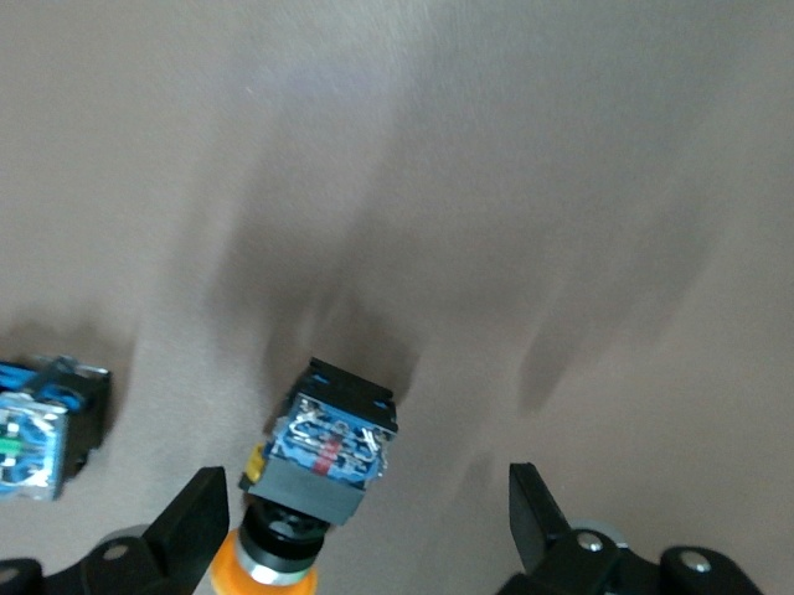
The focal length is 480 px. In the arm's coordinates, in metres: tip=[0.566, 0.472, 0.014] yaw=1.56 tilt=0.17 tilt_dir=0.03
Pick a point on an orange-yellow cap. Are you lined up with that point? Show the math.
Orange-yellow cap: at (221, 577)
Spot straight below the gripper: (368, 474)
Offset right in the picture ~ -0.049 m
Offset up in the picture ~ -0.029 m
Picture right, in the arm's axes = (cos(yaw), sin(yaw)) = (cos(1.56), sin(1.56)) = (0.011, 1.000)
Picture up, in the arm's axes = (-sin(yaw), cos(yaw)) = (-1.000, 0.011)
Move = offset right * picture right + offset up * picture up = -0.049 * (0.011, 1.000) + (-0.029) * (-1.000, 0.011) = (0.028, -0.049) m
Goal = tip + move = (0.566, 0.472) + (0.028, -0.049) = (0.594, 0.423) m
Length of the move = sqrt(0.028**2 + (-0.049)**2) = 0.056 m
Lined up (within 0.02 m)? 0.056 >= 0.02, so no
